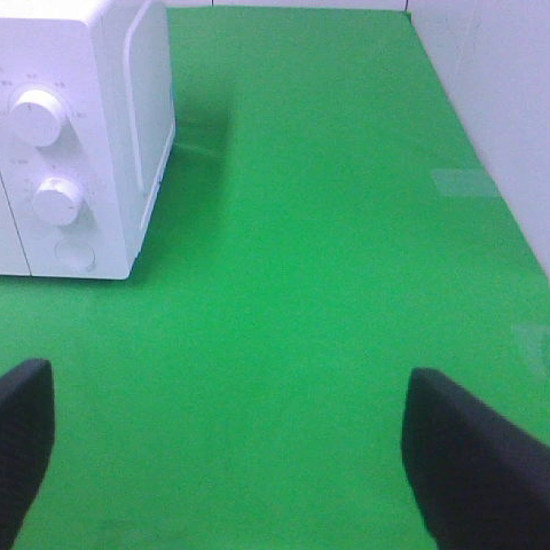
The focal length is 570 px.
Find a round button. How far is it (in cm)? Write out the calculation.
Location: (37, 111)
Edges: (25, 141), (49, 93)
Size in pixels = √((49 - 25)² + (141 - 93)²) = 54 px
Actual size ≈ 3.9 cm
Distance = focal length · actual size / size in pixels = 570 · 3.9 / 54 = 41.2 cm
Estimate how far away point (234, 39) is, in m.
1.01
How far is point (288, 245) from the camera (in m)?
0.59
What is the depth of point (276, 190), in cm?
66.6
